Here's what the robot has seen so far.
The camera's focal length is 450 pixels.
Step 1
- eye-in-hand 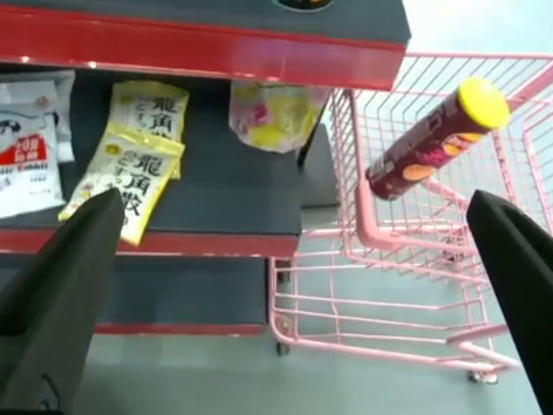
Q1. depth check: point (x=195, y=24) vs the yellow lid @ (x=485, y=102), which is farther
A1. the yellow lid @ (x=485, y=102)

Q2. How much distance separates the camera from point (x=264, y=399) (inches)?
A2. ~42.8 inches

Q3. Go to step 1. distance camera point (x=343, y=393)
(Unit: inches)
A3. ~44.5 inches

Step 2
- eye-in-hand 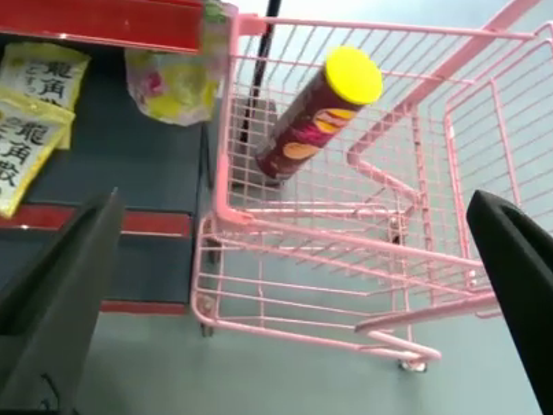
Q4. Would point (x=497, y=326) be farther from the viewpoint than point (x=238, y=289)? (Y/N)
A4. Y

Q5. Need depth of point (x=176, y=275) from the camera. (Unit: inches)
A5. ~40.9 inches

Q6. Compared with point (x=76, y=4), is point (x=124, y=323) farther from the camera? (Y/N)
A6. Y

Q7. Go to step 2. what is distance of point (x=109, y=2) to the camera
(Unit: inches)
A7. ~12.5 inches

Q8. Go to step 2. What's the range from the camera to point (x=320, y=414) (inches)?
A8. ~43.3 inches

